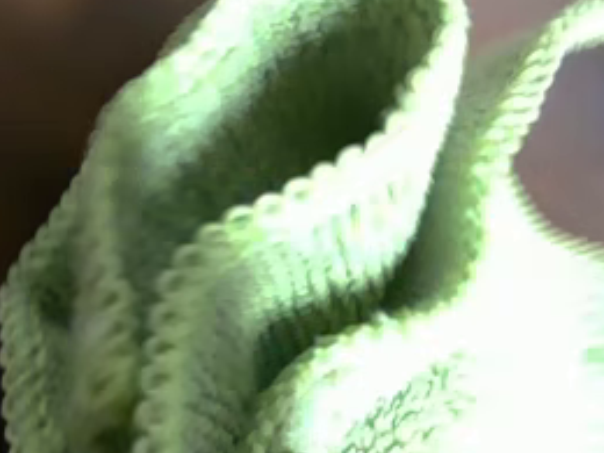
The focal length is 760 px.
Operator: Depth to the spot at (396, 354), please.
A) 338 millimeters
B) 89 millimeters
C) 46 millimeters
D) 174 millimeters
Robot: B
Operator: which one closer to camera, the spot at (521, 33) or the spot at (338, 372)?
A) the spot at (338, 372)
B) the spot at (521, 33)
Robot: A
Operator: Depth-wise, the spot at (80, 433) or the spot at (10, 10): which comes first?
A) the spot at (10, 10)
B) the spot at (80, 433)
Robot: B
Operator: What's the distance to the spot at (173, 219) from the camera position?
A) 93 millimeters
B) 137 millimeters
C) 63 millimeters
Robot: A
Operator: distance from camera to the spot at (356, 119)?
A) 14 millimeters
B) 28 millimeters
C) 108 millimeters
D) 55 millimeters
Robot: C
